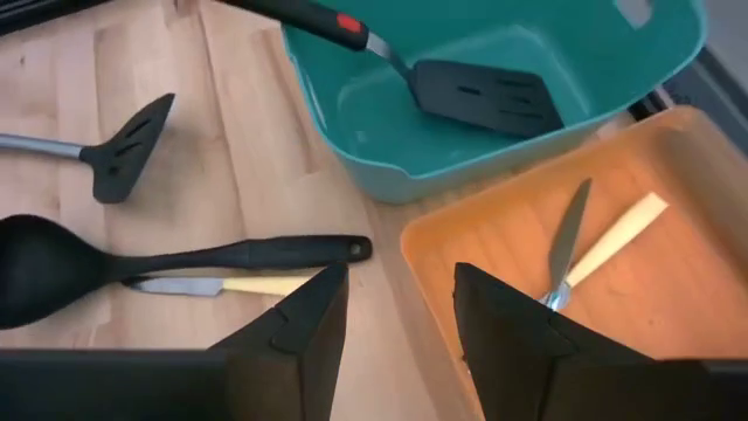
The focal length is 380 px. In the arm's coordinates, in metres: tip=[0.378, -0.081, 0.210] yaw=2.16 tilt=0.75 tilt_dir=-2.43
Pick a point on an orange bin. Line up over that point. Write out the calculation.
Orange bin: at (632, 305)
Going straight down, the gripper lands at: (413, 334)
Offset right in the image ≈ 0.179 m
Offset up in the image ≈ 0.020 m
Image right, in the arm's axes = (cos(yaw), sin(yaw)) = (cos(2.16), sin(2.16)) = (-0.556, 0.831)
Image up, in the arm's axes = (-sin(yaw), cos(yaw)) = (-0.831, -0.556)
Move = offset right × image right + offset up × image up = 0.179 × (-0.556, 0.831) + 0.020 × (-0.831, -0.556) = (-0.116, 0.138) m
Goal = tip + move = (0.378, -0.081) + (-0.116, 0.138) = (0.262, 0.057) m
Length of the move = √((-0.116)² + 0.138²) = 0.180 m
Lined up already (within 0.02 m)? 0.180 ≥ 0.02, so no
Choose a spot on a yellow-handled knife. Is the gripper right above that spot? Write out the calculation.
Yellow-handled knife: at (222, 284)
Going straight down, the gripper lands at: (413, 334)
Offset right in the image ≈ -0.171 m
Offset up in the image ≈ 0.043 m
Image right, in the arm's axes = (cos(yaw), sin(yaw)) = (cos(2.16), sin(2.16)) = (-0.556, 0.831)
Image up, in the arm's axes = (-sin(yaw), cos(yaw)) = (-0.831, -0.556)
Move = offset right × image right + offset up × image up = -0.171 × (-0.556, 0.831) + 0.043 × (-0.831, -0.556) = (0.059, -0.166) m
Goal = tip + move = (0.378, -0.081) + (0.059, -0.166) = (0.437, -0.247) m
Length of the move = √(0.059² + (-0.166)²) = 0.176 m
Lined up (within 0.02 m)? 0.176 ≥ 0.02, so no
